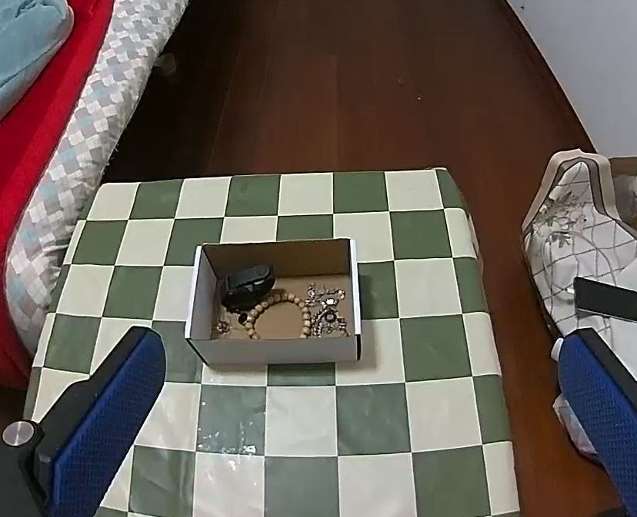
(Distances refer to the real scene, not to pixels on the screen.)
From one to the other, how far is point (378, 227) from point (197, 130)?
3.296 ft

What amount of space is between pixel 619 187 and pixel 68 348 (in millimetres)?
1072

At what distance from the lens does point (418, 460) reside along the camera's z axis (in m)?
0.46

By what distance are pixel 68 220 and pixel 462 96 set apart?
1.27 m

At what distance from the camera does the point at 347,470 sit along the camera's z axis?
1.520ft

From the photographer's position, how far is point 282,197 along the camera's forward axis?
0.67m

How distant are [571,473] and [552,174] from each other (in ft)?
2.05

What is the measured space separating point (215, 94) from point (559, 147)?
116.5 cm

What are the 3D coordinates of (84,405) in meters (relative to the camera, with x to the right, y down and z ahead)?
(-0.049, 0.032, 0.087)

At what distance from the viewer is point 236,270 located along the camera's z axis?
58.8 cm

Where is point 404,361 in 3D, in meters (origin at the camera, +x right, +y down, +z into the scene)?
(0.095, 0.119, 0.527)

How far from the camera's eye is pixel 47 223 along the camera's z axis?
2.203 ft

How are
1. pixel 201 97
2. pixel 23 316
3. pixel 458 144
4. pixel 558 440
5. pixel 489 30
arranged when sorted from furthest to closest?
pixel 489 30, pixel 201 97, pixel 458 144, pixel 558 440, pixel 23 316

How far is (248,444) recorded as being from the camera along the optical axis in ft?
1.60

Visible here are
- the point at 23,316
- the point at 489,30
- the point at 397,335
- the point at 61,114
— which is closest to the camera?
the point at 397,335

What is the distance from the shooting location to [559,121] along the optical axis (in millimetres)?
1376

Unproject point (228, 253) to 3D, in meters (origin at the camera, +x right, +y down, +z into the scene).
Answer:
(-0.108, -0.005, 0.563)

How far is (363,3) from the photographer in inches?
73.84

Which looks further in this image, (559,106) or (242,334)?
(559,106)

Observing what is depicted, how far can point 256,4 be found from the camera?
192.9 centimetres

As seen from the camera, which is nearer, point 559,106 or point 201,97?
point 559,106

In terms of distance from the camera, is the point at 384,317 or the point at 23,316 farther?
the point at 23,316

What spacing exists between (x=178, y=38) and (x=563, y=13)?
1523 mm
